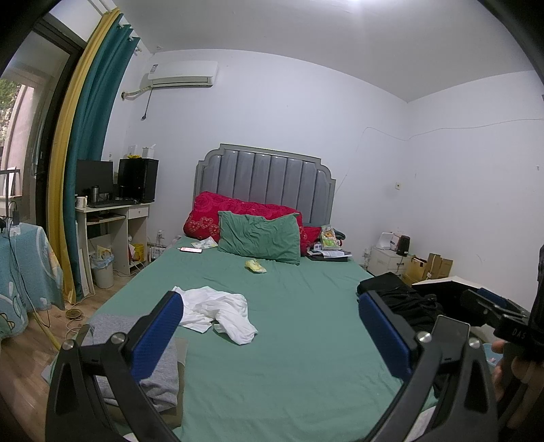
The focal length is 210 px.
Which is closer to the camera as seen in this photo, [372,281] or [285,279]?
[372,281]

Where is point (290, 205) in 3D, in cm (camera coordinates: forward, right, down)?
(227.0, 21.1, -29.0)

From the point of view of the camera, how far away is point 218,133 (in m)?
2.08

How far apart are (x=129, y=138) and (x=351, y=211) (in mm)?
2893

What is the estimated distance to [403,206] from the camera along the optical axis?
253.6 centimetres

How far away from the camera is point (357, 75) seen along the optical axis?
205.0cm

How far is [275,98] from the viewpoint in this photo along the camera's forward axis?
2070 millimetres

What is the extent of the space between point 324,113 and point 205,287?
229.9 cm

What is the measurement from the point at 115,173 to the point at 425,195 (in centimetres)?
380.1

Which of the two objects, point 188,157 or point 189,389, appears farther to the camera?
point 188,157

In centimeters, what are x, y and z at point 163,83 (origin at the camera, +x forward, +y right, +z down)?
(179.7, -130.1, -180.7)

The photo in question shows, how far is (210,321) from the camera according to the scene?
0.69 metres

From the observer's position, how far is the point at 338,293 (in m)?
1.11

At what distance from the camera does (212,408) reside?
352mm

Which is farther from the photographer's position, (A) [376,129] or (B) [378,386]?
(A) [376,129]

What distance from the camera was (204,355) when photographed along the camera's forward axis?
53.6cm

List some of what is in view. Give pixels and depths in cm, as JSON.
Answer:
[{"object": "phone", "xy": [191, 250], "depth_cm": 145.9}, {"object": "crumpled white garment", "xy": [218, 311], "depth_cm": 71.1}, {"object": "green pillow", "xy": [260, 236], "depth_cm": 157.6}, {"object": "green bed sheet", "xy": [289, 340], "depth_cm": 67.5}, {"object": "monitor", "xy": [95, 174], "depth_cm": 136.6}]

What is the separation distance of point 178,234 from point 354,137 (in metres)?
2.41
